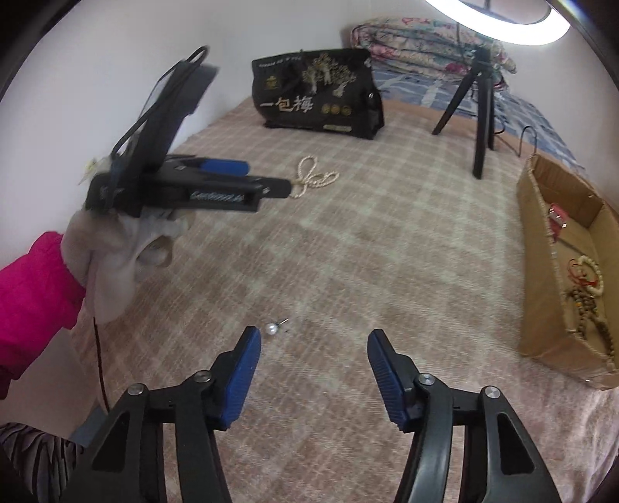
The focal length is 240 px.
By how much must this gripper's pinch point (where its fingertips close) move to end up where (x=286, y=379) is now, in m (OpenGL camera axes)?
(-0.018, -0.042, -0.026)

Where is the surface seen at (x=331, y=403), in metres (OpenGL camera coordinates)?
(0.014, -0.090, -0.141)

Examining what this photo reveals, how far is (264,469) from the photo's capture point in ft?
0.388

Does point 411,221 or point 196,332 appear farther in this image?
point 411,221

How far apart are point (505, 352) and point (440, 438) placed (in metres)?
0.149

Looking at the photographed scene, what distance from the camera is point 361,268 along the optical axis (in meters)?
0.196

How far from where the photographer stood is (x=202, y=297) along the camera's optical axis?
0.206m

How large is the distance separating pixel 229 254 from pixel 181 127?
44.7 cm

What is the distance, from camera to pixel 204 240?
0.814ft

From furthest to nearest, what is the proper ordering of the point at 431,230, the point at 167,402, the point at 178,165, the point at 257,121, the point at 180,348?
1. the point at 257,121
2. the point at 431,230
3. the point at 180,348
4. the point at 178,165
5. the point at 167,402

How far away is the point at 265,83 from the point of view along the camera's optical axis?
33.2cm

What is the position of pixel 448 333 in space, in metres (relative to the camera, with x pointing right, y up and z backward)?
(0.103, -0.049, -0.152)

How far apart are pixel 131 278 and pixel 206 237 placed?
10.7cm

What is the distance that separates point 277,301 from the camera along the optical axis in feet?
0.627

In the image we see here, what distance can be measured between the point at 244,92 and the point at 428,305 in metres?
0.705

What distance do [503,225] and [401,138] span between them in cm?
21.1

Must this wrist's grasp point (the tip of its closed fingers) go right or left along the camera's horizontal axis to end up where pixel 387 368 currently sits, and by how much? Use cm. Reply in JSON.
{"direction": "right", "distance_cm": 2.8}

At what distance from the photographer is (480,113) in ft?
0.692

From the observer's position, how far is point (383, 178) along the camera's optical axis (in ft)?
0.859

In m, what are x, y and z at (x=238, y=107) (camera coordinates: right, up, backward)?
(-0.201, 0.446, -0.527)

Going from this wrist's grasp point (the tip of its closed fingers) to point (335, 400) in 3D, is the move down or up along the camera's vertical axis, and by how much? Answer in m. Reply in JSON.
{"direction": "down", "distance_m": 0.052}

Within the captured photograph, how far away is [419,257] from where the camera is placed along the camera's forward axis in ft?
0.631

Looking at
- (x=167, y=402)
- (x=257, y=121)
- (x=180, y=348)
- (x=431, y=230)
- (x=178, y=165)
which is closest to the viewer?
(x=167, y=402)

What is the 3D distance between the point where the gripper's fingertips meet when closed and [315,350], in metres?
0.041

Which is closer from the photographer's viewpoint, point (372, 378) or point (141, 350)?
point (372, 378)

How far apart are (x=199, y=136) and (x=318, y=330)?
1.738ft

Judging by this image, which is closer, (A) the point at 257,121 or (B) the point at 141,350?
(B) the point at 141,350
